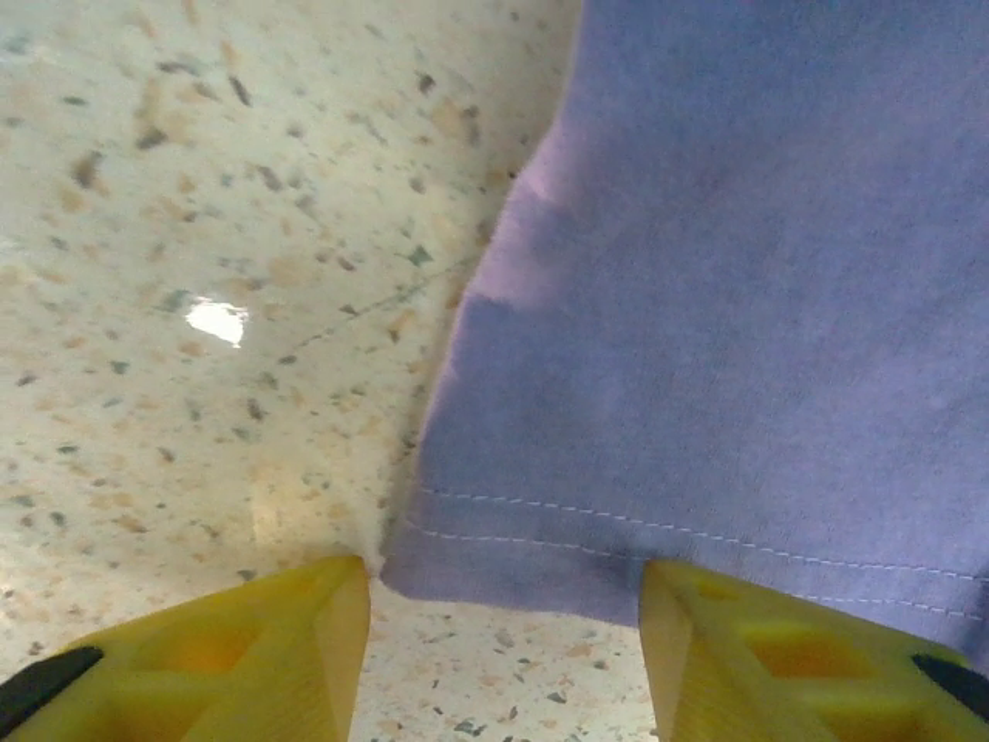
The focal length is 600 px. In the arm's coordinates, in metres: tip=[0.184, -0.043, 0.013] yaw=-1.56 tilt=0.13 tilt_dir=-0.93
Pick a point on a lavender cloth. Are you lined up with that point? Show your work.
Lavender cloth: pixel (719, 359)
Where the gripper would land: (499, 566)
Error right in the image: about 0.032 m
Error up in the image: about 0.036 m
Image right, in the arm's axes = (cos(yaw), sin(yaw)) = (cos(-1.56), sin(-1.56)) = (0.011, -1.000)
Image up, in the arm's axes = (-sin(yaw), cos(yaw)) = (1.000, 0.011)
Move = error right * image right + error up * image up = 0.032 * (0.011, -1.000) + 0.036 * (1.000, 0.011) = (0.036, -0.032) m
Goal = tip + move = (0.184, -0.043) + (0.036, -0.032) = (0.220, -0.075) m
Distance to move = sqrt(0.036^2 + (-0.032)^2) = 0.048 m
Lined up (within 0.02 m)? 0.048 >= 0.02, so no
